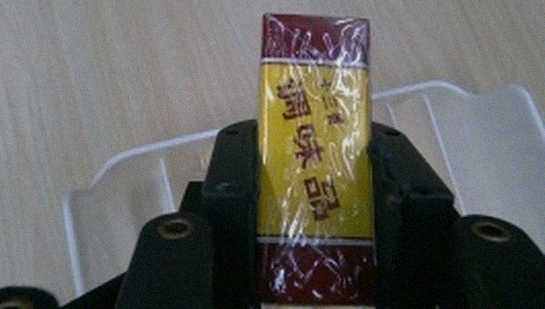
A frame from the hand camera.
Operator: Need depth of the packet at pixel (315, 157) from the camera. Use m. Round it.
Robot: 0.10 m.
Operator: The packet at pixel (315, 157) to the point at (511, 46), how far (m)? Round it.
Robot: Best guess: 0.32 m.
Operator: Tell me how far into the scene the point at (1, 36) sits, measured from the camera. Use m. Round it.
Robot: Somewhere near 0.28 m.
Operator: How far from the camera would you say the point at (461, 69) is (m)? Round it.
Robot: The depth is 0.34 m.
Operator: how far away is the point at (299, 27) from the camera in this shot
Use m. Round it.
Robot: 0.11 m, roughly.
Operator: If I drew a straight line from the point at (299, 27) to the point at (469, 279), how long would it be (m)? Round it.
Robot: I'd say 0.07 m.
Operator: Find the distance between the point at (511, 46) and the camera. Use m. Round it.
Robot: It's roughly 0.35 m from the lens.
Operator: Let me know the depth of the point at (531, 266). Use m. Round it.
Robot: Somewhere near 0.06 m.
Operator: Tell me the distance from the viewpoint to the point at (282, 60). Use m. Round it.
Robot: Approximately 0.10 m.
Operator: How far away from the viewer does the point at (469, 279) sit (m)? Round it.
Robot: I'd estimate 0.06 m.
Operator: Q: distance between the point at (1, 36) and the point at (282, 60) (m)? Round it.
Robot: Estimated: 0.26 m.
